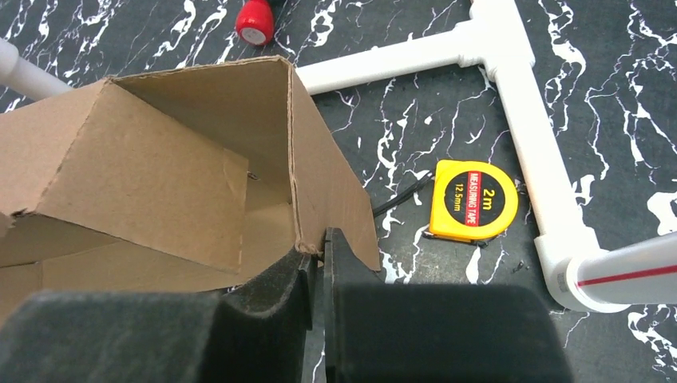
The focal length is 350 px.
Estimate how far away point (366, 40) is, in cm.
32.5
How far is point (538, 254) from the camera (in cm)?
22.6
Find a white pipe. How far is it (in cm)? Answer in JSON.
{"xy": [24, 77], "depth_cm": 25.6}
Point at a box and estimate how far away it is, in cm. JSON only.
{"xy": [177, 175], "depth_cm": 15.1}
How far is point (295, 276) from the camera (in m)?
0.091
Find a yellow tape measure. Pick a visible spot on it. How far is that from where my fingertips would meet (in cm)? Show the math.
Where the fingertips would meet: pixel (320, 236), depth ≈ 14.9 cm
Yellow tape measure: pixel (473, 211), depth ≈ 23.7 cm
Ahead = object depth - fingertip depth = 23.7 - 14.9 = 8.8 cm
Right of the fingertips ≈ 10.0 cm
Down from the fingertips ≈ -0.6 cm
Total distance = √(ahead² + right² + down²) = √(8.8² + 10.0² + (-0.6)²) = 13.3 cm
